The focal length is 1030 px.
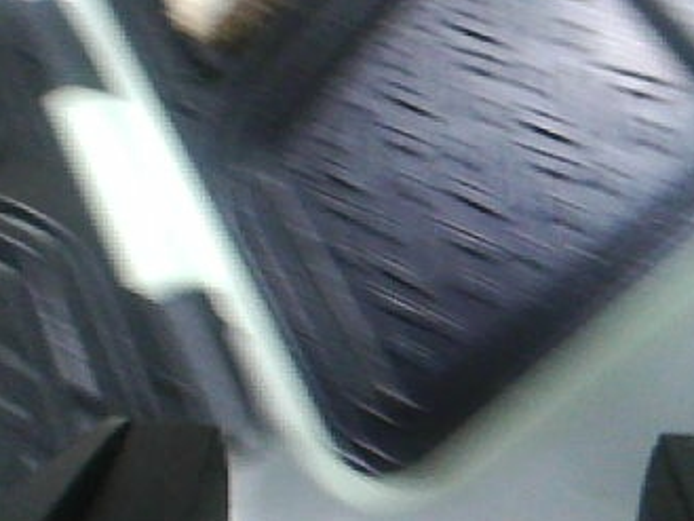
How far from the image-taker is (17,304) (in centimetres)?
27.3

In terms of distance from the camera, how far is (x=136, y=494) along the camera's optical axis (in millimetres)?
103

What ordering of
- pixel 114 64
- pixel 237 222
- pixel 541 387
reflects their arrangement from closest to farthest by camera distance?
pixel 541 387 → pixel 237 222 → pixel 114 64

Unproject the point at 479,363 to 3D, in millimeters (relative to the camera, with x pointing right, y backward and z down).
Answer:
(30, -233, 24)

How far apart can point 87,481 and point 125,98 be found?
0.241 metres

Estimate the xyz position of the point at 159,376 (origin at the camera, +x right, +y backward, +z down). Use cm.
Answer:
(-4.8, -26.9, 3.0)

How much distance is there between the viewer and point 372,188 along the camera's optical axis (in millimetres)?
263

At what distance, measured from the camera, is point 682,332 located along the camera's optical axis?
261 mm

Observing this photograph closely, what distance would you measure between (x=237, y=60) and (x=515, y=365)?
12.6 centimetres

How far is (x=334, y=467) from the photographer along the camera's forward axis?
25.5 cm

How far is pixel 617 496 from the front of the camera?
269mm

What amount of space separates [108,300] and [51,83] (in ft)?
0.277

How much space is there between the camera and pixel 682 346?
261mm

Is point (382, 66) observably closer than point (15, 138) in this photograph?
Yes

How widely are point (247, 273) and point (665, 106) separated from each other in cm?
12.3

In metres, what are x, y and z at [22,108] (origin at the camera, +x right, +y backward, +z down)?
(-0.095, -0.316, -0.045)

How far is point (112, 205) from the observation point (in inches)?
11.91

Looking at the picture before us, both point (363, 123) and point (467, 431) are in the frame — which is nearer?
point (467, 431)

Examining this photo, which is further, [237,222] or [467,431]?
[237,222]

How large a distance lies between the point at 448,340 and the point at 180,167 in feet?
0.351

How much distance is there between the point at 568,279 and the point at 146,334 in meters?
0.115

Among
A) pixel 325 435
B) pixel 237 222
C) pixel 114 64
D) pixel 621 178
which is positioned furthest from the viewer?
pixel 114 64

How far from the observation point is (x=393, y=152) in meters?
0.260
